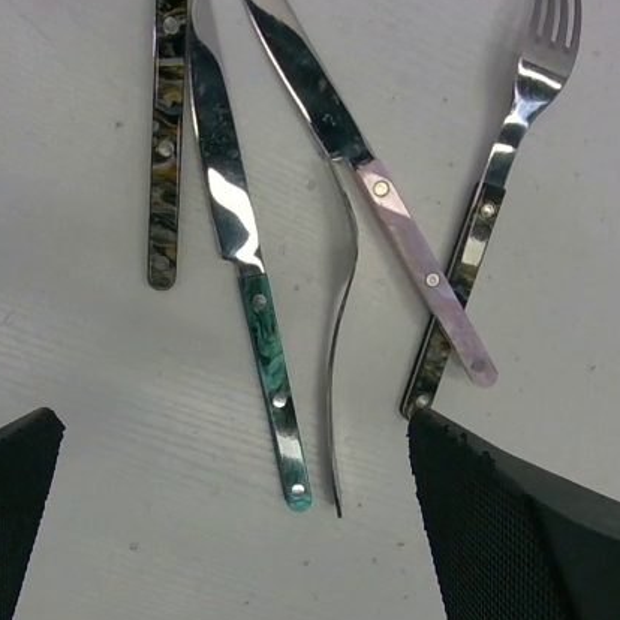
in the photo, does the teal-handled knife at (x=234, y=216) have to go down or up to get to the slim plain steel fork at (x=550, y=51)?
up
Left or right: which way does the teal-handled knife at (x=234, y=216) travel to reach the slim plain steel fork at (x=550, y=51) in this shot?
right
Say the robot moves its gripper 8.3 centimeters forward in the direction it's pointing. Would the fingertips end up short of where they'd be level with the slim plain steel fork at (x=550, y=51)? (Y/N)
Y.
